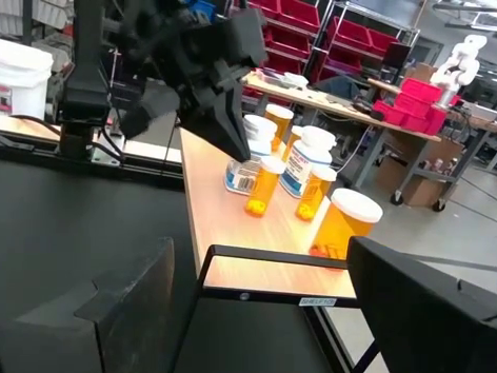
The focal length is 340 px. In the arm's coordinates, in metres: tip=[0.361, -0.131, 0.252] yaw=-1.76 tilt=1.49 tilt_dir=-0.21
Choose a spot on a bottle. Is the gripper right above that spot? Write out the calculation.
Bottle: pixel (311, 151)
Spot straight below the gripper: below the picture
Offset right in the picture ≈ 0.105 m
Offset up in the picture ≈ 0.299 m
Picture right, in the arm's axes = (cos(yaw), sin(yaw)) = (cos(-1.76), sin(-1.76)) = (-0.188, -0.982)
Picture up, in the arm's axes = (-sin(yaw), cos(yaw)) = (0.982, -0.188)
Move = offset right × picture right + offset up × picture up = 0.105 × (-0.188, -0.982) + 0.299 × (0.982, -0.188) = (0.274, -0.159) m
Goal = tip + move = (0.361, -0.131) + (0.274, -0.159) = (0.635, -0.290) m
Length of the move = √(0.274² + (-0.159)²) = 0.317 m
Lined up (within 0.02 m)? 0.317 ≥ 0.02, so no
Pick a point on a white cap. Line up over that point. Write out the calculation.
White cap: pixel (353, 201)
Spot straight below the gripper: below the picture
Offset right in the picture ≈ 0.120 m
Offset up in the picture ≈ 0.183 m
Picture right, in the arm's axes = (cos(yaw), sin(yaw)) = (cos(-1.76), sin(-1.76)) = (-0.188, -0.982)
Picture up, in the arm's axes = (-sin(yaw), cos(yaw)) = (0.982, -0.188)
Move = offset right × picture right + offset up × picture up = 0.120 × (-0.188, -0.982) + 0.183 × (0.982, -0.188) = (0.157, -0.152) m
Goal = tip + move = (0.361, -0.131) + (0.157, -0.152) = (0.518, -0.283) m
Length of the move = √(0.157² + (-0.152)²) = 0.219 m
Lined up before moving (within 0.02 m)? 0.219 ≥ 0.02, so no
